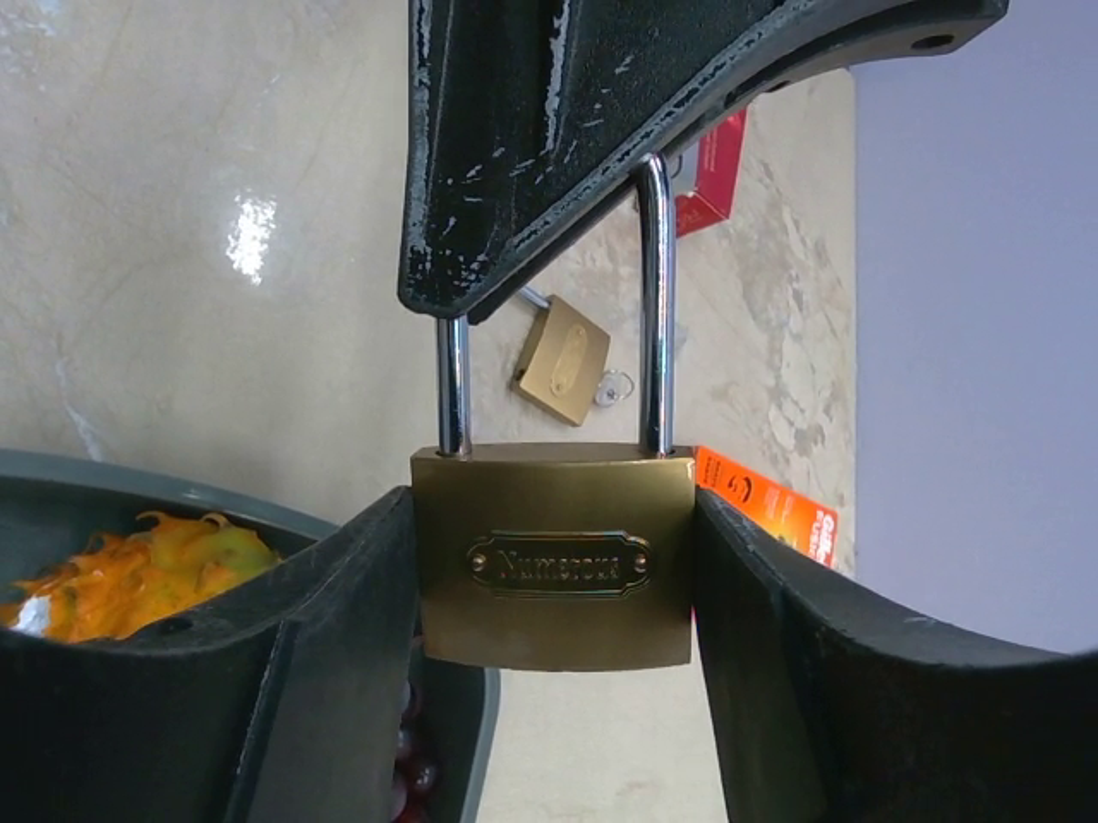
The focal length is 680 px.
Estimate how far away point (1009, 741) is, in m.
0.044
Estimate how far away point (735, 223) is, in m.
0.549
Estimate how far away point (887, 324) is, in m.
0.629
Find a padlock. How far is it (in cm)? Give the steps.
Position in the image: (561, 360)
Edge pixels: (552, 416), (568, 304)
Size in the image = √((568 - 552)² + (416 - 304)²) = 113 px
Physical size ≈ 7.1 cm
Distance = focal length × physical size / size in the image = 680 × 7.1 / 113 = 42.7 cm
